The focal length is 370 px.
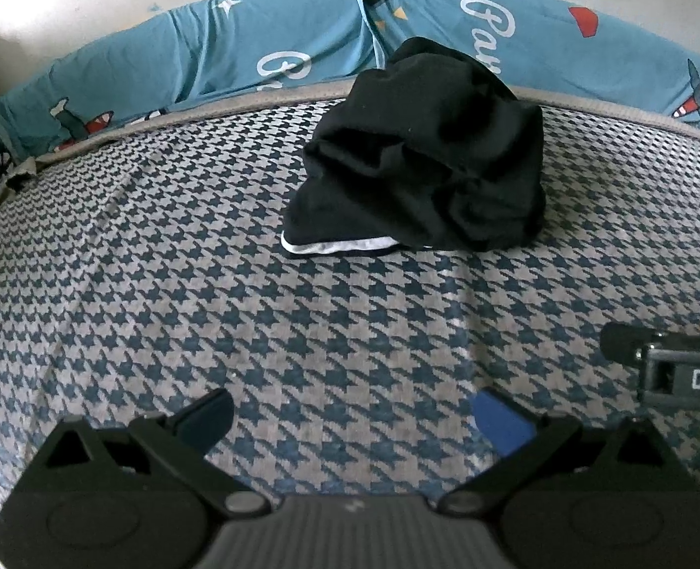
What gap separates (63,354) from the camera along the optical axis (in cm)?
22.5

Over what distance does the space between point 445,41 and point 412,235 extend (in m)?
0.37

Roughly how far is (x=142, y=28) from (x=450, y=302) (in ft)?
1.91

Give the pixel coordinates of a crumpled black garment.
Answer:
[425,161]

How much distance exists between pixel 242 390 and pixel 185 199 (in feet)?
0.73

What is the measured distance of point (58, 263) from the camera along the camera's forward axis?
300mm

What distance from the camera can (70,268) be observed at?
0.29m

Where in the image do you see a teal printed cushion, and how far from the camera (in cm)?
[246,57], 44.1 cm

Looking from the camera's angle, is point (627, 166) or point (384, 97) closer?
point (384, 97)

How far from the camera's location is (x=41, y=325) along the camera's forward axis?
245mm

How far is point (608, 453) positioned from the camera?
0.06 meters

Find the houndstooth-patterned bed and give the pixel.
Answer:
(197,286)

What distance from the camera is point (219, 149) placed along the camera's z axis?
38.9cm

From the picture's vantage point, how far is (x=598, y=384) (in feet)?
0.61

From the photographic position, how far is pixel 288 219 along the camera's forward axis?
0.26 meters

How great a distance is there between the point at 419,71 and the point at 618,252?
222mm

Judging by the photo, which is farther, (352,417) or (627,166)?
(627,166)

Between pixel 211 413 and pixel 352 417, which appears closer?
pixel 211 413

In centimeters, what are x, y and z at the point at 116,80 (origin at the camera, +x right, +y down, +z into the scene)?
(-36.9, -33.0, 43.4)

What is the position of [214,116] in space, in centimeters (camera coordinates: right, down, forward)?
(-18.8, -23.4, 45.2)
